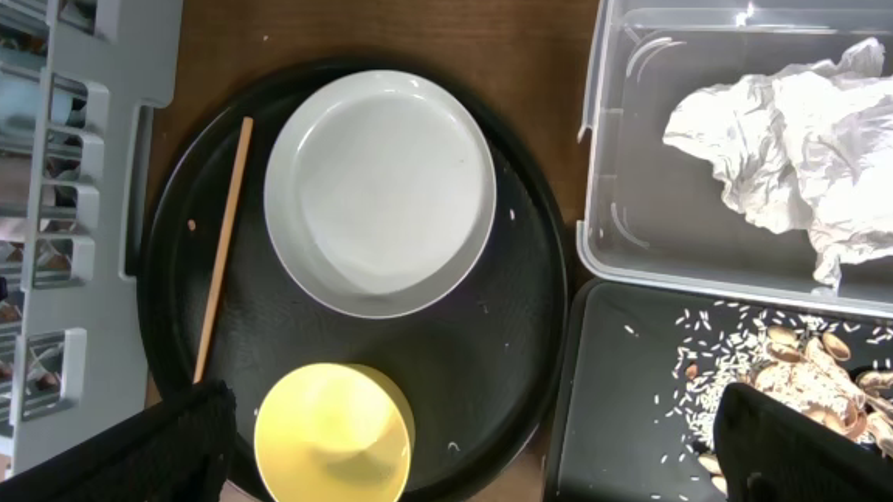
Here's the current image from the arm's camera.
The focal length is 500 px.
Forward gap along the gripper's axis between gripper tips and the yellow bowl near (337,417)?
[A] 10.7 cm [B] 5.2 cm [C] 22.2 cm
C
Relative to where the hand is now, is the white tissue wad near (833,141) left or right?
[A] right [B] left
A
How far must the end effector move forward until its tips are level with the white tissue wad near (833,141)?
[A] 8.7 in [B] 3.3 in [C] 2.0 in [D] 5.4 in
A
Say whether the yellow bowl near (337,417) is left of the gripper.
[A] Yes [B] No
A
